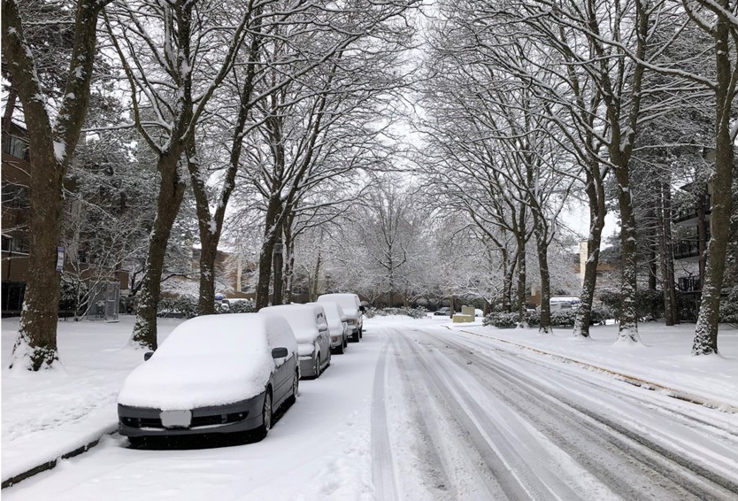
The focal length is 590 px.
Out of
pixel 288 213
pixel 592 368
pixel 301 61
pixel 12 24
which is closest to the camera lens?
pixel 12 24

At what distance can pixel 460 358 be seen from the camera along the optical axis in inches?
670

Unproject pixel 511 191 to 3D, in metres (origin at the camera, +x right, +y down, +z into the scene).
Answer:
(7.51, -3.11, 31.07)

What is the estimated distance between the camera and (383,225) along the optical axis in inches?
2216

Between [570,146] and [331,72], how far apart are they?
1272cm

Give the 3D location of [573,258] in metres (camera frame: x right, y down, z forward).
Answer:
(20.29, 0.83, 58.19)

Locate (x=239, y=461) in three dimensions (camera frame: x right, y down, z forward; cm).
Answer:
(-134, 218, 623)

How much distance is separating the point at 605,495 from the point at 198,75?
63.4ft

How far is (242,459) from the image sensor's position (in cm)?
631

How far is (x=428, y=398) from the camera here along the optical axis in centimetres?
1000

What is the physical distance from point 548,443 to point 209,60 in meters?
16.4

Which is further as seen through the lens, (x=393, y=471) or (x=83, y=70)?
(x=83, y=70)

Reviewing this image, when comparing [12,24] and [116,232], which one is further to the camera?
[116,232]

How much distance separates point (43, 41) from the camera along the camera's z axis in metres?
20.3

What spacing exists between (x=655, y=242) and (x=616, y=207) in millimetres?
3121

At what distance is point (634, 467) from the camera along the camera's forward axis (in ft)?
19.0

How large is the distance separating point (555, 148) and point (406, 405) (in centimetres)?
2184

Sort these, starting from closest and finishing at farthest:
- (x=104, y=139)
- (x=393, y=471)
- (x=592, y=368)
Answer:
(x=393, y=471)
(x=592, y=368)
(x=104, y=139)

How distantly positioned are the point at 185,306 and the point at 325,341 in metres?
24.2

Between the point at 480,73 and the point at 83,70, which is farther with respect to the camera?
the point at 480,73

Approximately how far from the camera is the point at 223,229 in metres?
35.4

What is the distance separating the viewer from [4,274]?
1043 inches

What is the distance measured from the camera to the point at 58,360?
35.5ft
